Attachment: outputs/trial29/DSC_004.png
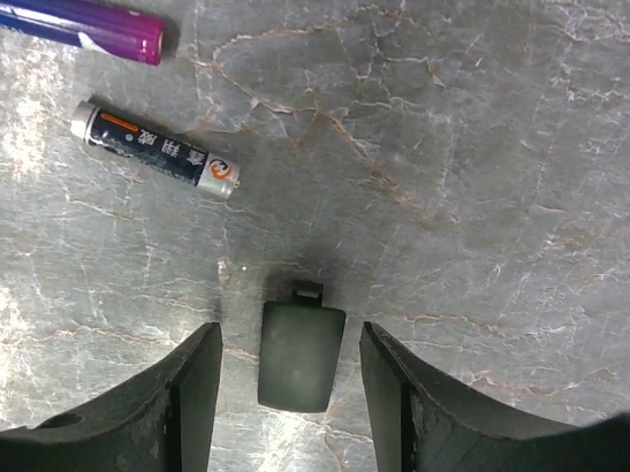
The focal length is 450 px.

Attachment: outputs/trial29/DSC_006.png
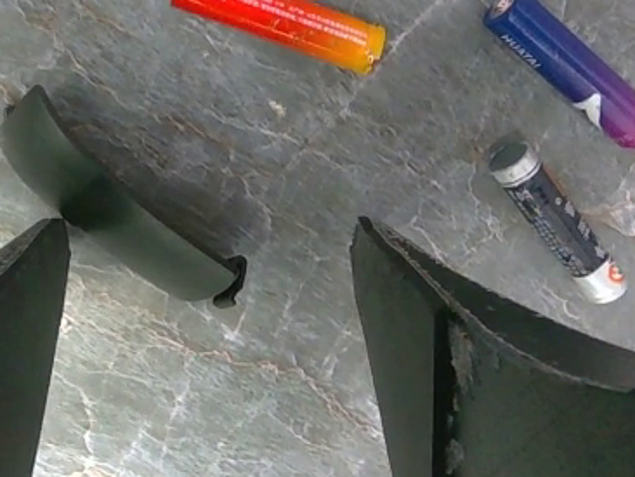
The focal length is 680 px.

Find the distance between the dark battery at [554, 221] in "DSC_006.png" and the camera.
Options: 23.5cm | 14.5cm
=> 14.5cm
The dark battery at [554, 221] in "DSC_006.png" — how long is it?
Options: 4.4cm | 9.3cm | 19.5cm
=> 4.4cm
